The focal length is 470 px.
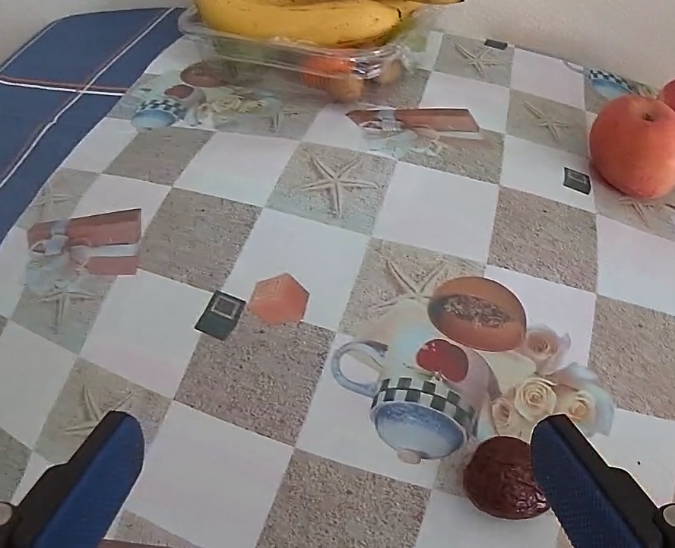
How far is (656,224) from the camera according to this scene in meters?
0.26

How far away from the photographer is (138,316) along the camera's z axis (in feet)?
0.79

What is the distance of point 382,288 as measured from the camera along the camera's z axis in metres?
0.24

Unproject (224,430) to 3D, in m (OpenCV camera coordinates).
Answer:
(-0.053, 0.074, 0.208)

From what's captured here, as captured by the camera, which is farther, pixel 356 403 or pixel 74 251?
pixel 74 251

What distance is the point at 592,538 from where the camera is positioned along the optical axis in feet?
0.23

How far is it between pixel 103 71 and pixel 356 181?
29.4cm

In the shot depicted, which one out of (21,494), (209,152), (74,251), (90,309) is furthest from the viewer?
(209,152)

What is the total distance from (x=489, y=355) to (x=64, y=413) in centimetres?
22.5

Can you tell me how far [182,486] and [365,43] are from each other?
287 mm

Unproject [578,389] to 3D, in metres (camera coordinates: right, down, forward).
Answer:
(0.122, 0.058, 0.209)

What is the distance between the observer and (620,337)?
21.8 centimetres

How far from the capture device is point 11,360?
8.91 inches

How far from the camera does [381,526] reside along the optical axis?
0.18m

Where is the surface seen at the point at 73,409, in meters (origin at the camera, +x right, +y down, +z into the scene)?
(-0.140, 0.072, 0.212)

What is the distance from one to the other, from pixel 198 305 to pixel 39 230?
0.14m

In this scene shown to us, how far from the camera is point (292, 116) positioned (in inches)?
12.59

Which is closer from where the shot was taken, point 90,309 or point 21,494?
point 21,494

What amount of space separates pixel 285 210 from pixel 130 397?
0.449ft

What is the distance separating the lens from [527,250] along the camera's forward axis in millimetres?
249

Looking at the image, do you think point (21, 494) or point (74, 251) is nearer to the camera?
point (21, 494)

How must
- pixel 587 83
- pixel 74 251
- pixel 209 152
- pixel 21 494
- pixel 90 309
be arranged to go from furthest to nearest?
1. pixel 587 83
2. pixel 209 152
3. pixel 74 251
4. pixel 90 309
5. pixel 21 494

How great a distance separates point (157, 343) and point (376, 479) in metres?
0.13
